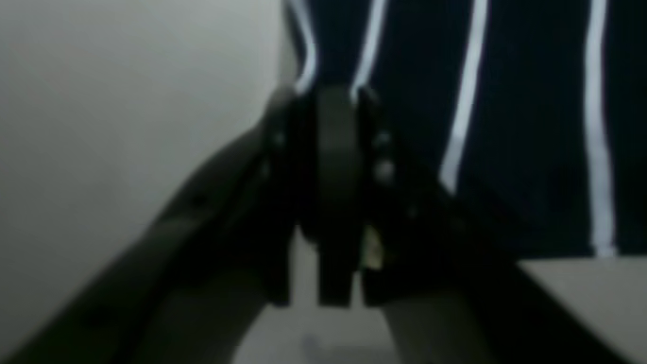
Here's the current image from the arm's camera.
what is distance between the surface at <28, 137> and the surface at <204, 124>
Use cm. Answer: 7.4 centimetres
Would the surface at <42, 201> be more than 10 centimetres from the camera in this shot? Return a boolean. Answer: true
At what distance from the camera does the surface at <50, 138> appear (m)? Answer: 0.192 metres
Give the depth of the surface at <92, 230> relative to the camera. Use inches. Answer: 7.8 inches
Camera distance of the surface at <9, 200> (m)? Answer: 0.204 metres
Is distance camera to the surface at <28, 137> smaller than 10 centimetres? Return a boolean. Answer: false
